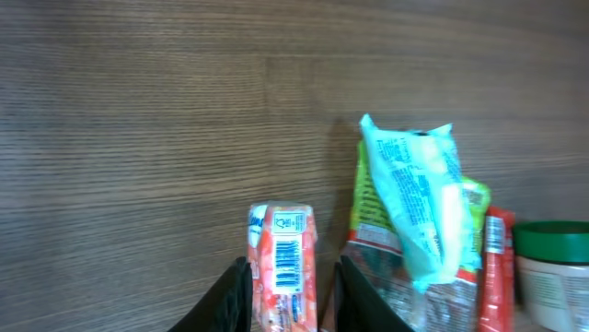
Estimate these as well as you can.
Centering the tool tip on the ribbed green lid at pixel column 553, row 241 calls for a sideways translation of 213 millimetres to the right.
Counting only the direction the gripper points, the ribbed green lid at pixel column 553, row 241 is ahead of the jaw tips by 121 millimetres.
For the fingers to line up with the barcode at pixel column 493, row 227, the hand should shift 183 millimetres to the right.
